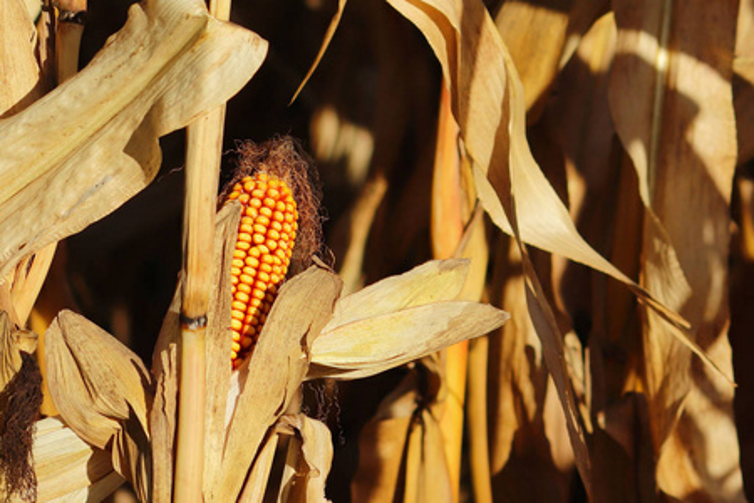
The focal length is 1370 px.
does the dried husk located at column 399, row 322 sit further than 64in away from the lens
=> No.
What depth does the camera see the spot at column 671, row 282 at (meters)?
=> 1.396m.
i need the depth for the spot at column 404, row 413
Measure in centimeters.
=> 138.9cm.
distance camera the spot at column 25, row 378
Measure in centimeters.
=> 98.5cm.
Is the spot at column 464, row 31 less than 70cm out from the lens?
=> No.
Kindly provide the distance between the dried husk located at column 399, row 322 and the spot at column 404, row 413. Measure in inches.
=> 13.0in.
